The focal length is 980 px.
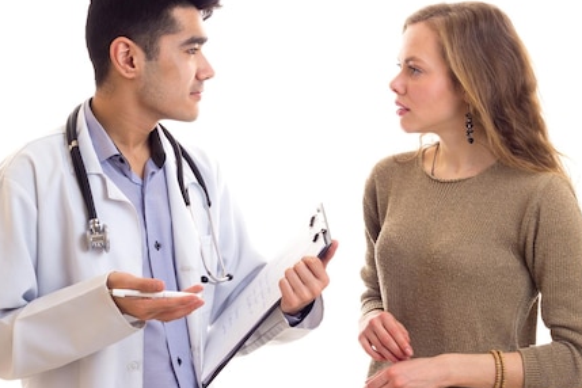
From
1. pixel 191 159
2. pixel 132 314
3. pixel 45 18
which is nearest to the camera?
pixel 132 314

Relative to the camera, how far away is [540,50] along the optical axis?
3209 mm

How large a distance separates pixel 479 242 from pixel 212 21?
69.0 inches

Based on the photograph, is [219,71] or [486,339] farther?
[219,71]

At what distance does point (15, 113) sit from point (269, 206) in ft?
2.94

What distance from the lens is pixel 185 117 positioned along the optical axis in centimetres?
203

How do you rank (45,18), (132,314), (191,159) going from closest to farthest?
(132,314) < (191,159) < (45,18)

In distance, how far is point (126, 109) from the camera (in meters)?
2.00

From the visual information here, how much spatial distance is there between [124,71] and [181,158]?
22 cm

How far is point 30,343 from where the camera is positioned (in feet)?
5.81

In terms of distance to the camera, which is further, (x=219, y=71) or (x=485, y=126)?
(x=219, y=71)

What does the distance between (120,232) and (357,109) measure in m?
1.57

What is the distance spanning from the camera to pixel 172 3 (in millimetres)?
2021

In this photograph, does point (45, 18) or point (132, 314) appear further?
point (45, 18)

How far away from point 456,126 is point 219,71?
4.97 feet

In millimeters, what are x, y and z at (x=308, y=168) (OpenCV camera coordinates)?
(60, -85, 3334)

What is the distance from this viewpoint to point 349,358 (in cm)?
339

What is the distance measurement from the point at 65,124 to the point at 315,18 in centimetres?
150

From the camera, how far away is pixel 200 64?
2040 mm

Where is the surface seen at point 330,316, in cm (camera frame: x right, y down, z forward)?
(14, 43, 340)

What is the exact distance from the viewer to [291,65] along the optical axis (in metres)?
3.34

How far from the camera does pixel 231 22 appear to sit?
3.34 metres

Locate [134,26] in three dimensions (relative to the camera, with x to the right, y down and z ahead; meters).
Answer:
(-0.32, -0.34, 2.00)
